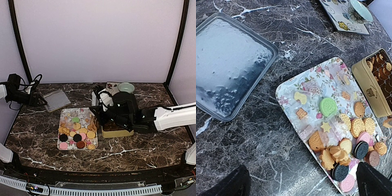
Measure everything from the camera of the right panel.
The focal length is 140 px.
how far in front of the tool tip is the gold tin seen at 361,77, along the approach
(in cm)
29.5 cm

how far in front of the tool tip is the flowery tray seen at 292,91, along the approach
(in cm)
19.4 cm

The gold tin seen at 361,77, relative to the gripper: left side or right side?
right

Is it a move to the right to line the TCP up with the flowery tray seen at 292,91?
nope

